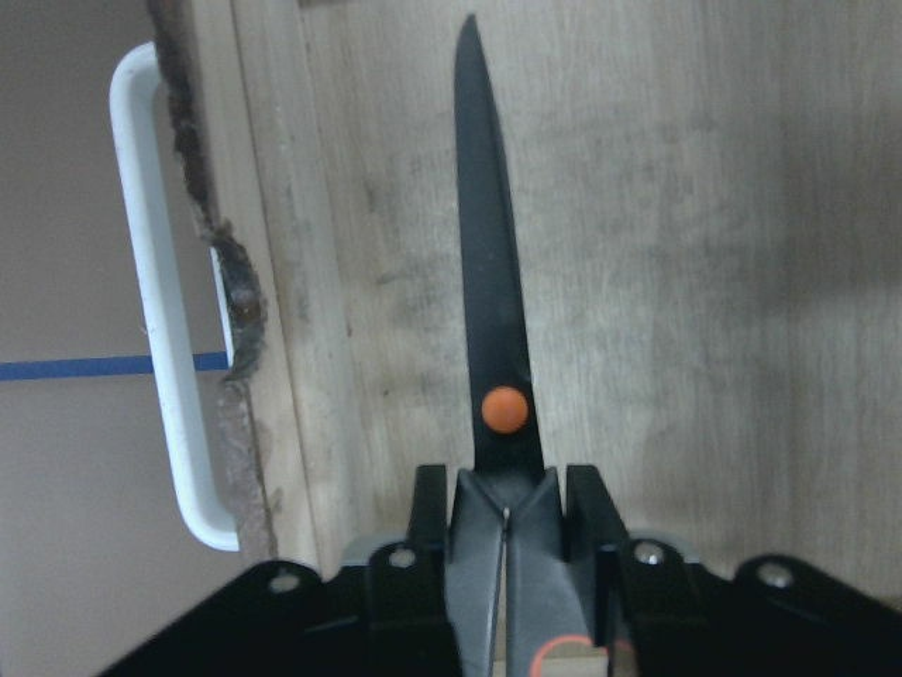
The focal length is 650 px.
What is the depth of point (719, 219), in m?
0.230
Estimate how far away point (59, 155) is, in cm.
35.1
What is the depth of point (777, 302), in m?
0.231
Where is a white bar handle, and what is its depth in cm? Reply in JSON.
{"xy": [136, 78], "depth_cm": 20.6}
